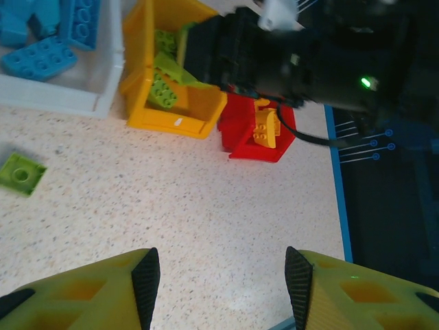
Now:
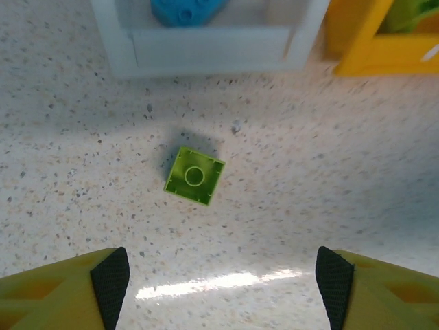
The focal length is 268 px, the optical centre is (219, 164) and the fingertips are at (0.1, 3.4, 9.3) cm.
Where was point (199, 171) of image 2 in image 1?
[25, 172]
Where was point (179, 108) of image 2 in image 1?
[13, 131]
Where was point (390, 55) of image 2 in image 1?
[156, 119]
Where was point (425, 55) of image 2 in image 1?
[175, 122]
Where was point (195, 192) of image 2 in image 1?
[20, 186]
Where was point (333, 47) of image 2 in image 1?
[128, 112]
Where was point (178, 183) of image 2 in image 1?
[6, 179]
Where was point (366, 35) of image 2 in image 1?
[139, 105]
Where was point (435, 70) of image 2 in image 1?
[188, 134]
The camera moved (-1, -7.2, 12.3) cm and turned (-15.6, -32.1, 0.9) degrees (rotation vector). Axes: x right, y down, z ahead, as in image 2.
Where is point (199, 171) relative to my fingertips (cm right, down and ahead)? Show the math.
Match in image 1: (25, 172)
Lens distortion: small
Corrected for the turn = (25, 172) rotated by (15.6, 32.1, -0.9) degrees = (199, 103)
Disparity in y = 103 - 171 = -68 px
Pixels from centre = 103 - 164 = -61 px
Depth = (focal length · move down - pixels from centre · move ahead) / disparity = (268 · (-7.2) - (-61) · 12.3) / (-68) = (-1929.6 - (-750.3)) / (-68) = -1179.3 / (-68) = 17.3 cm
Right of the camera = (x - centre x) · depth / focal length = (199 - 219) · 17.3 / 268 = -1.3 cm
Down from the camera = (y - centre y) · depth / focal length = (171 - 164) · 17.3 / 268 = 0.5 cm
Offset = (right, down, depth) - fingertips = (-1.3, 0.5, 17.3) - (0.1, 3.4, 9.3) = (-1.4, -2.9, 8.0) cm
Between the fingers? no
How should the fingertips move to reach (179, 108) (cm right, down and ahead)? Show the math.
Match in image 1: (13, 131)
Lens distortion: small
Corrected for the turn = (13, 131) rotated by (15.6, 32.1, -0.9) degrees = (187, 68)
Disparity in y = 68 - 108 = -40 px
Pixels from centre = 68 - 164 = -96 px
Depth = (focal length · move down - pixels from centre · move ahead) / disparity = (268 · (-7.2) - (-96) · 12.3) / (-40) = (-1929.6 - (-1180.8)) / (-40) = -748.8 / (-40) = 18.7 cm
Right of the camera = (x - centre x) · depth / focal length = (179 - 219) · 18.7 / 268 = -2.8 cm
Down from the camera = (y - centre y) · depth / focal length = (108 - 164) · 18.7 / 268 = -3.9 cm
Offset = (right, down, depth) - fingertips = (-2.8, -3.9, 18.7) - (0.1, 3.4, 9.3) = (-2.9, -7.3, 9.4) cm
Between the fingers? no
